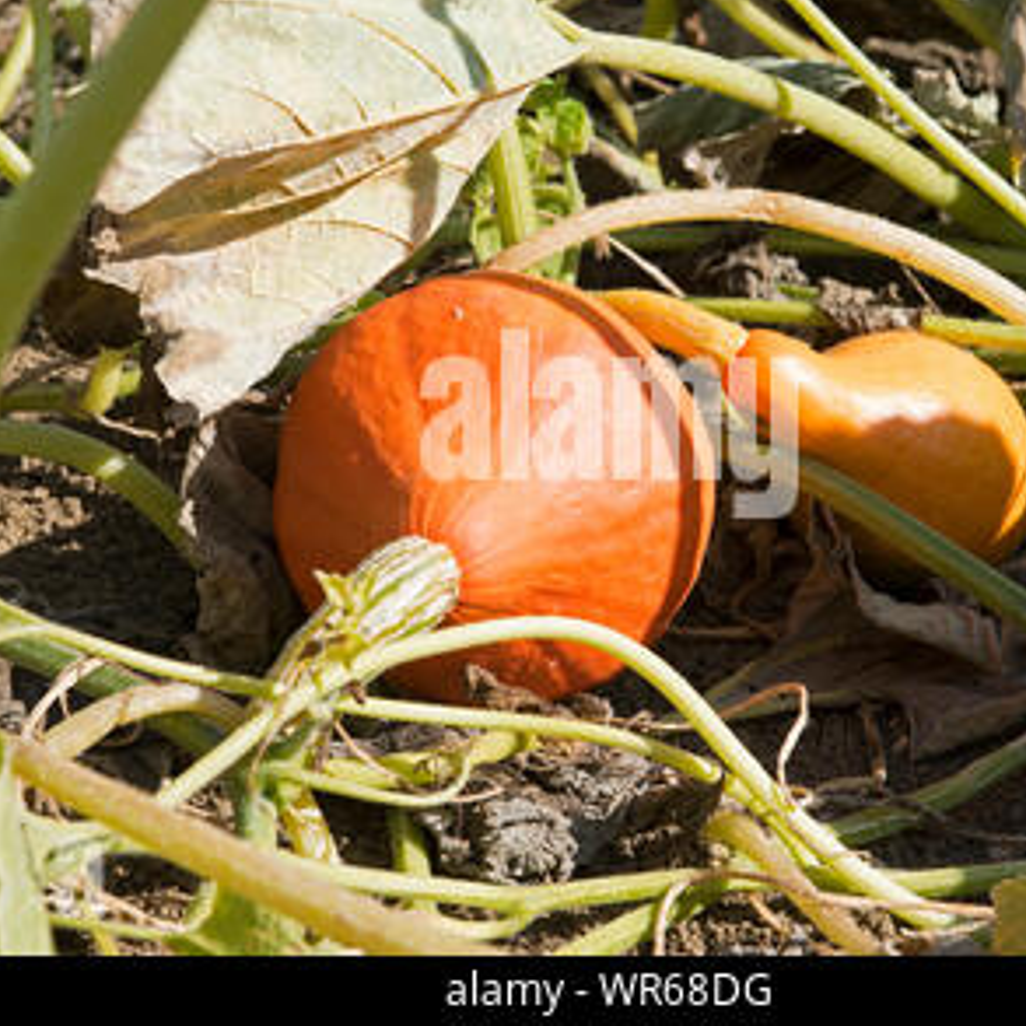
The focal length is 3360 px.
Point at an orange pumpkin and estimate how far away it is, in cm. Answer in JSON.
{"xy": [502, 467], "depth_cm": 143.8}
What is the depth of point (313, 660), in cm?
130.1
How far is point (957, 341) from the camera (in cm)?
159.5
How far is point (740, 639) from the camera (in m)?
1.574
